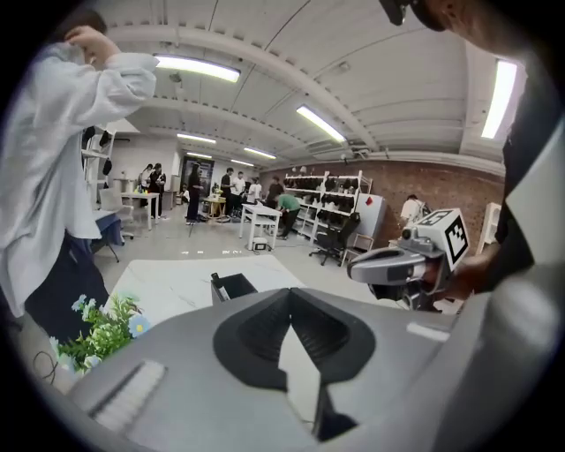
Input: The point at (280, 174): less than 40 feet from camera?
Output: yes
Input: The holder at (233, 286): less than 2 feet from camera?
Output: yes
Input: The point at (387, 166): less than 18 feet from camera?
Output: yes
